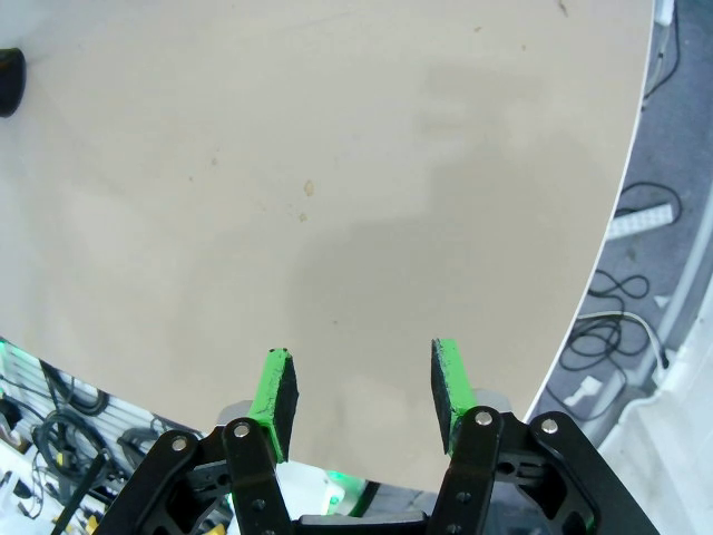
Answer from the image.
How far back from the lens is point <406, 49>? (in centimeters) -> 23.9 cm
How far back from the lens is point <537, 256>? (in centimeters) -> 27.9 cm
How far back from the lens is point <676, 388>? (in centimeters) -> 107.0 cm
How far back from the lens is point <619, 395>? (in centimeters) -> 128.5 cm
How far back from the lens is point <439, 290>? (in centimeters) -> 30.0 cm
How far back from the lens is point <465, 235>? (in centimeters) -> 28.2 cm
